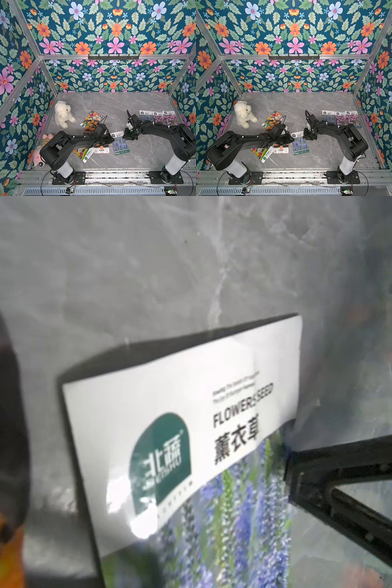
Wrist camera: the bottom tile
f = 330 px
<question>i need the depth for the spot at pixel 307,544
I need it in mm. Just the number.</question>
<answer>201</answer>
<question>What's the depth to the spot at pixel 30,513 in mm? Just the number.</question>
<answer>70</answer>
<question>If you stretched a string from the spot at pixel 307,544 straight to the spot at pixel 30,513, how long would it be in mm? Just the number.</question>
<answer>178</answer>
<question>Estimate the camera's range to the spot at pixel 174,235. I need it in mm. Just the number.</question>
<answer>94</answer>
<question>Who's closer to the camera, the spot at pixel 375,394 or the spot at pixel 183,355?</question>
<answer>spot at pixel 183,355</answer>
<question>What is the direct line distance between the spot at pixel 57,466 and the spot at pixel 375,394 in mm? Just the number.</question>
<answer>239</answer>
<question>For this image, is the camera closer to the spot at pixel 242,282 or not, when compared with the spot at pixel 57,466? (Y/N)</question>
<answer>N</answer>
